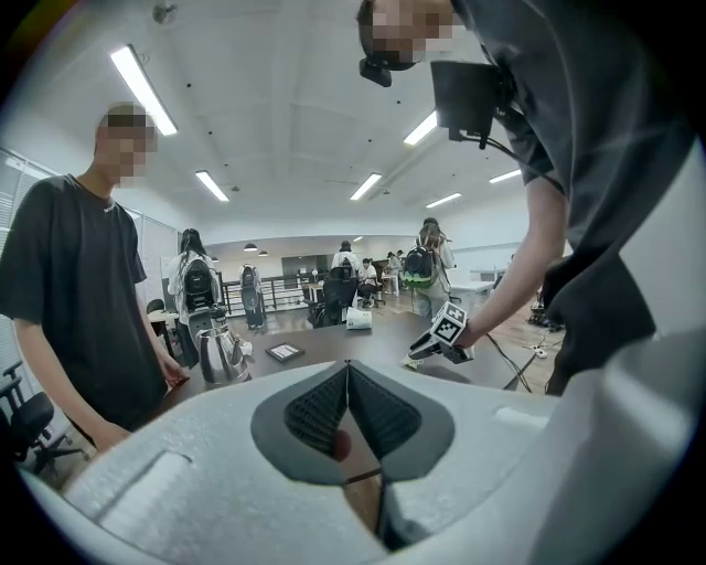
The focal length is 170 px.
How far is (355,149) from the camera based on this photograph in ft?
9.877

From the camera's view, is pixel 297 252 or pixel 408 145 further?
pixel 297 252

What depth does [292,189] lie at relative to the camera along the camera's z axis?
4.270 meters

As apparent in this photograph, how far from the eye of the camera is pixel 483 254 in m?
4.243

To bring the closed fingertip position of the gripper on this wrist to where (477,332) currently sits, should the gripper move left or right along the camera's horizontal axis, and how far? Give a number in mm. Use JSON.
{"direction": "right", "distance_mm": 306}

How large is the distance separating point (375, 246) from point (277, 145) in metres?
4.186

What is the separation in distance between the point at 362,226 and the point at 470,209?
3.543 m

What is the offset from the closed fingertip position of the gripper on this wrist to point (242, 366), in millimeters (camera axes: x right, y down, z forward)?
(-374, 242, 356)

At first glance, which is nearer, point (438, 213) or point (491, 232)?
point (491, 232)

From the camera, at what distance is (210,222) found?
3746 mm

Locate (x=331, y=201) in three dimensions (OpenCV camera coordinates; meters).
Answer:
(-0.585, -2.424, 4.821)

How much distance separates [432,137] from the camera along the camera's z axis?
7.903 feet

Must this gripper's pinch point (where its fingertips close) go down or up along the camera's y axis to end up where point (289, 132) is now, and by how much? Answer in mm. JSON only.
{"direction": "up", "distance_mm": 2761}

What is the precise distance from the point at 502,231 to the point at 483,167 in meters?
1.849

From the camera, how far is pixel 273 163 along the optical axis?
10.268 ft

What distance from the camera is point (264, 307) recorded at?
4.008 meters

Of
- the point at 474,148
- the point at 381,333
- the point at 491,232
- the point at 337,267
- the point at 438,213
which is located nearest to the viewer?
the point at 381,333

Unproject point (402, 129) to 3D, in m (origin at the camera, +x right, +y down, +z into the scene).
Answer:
(0.965, -2.815, 2.402)

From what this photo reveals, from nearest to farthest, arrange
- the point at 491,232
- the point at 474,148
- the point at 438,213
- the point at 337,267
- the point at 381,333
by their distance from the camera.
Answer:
the point at 381,333
the point at 337,267
the point at 474,148
the point at 491,232
the point at 438,213

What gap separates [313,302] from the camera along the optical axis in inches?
83.12

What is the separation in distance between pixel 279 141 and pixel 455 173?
4204 mm

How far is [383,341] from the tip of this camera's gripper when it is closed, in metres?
0.665

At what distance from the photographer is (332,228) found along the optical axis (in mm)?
4924

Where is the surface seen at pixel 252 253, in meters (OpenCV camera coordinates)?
(-3.542, -0.960, 5.439)

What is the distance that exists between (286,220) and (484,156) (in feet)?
17.467

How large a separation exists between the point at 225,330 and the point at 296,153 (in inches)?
152.32

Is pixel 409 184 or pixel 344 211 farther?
pixel 344 211
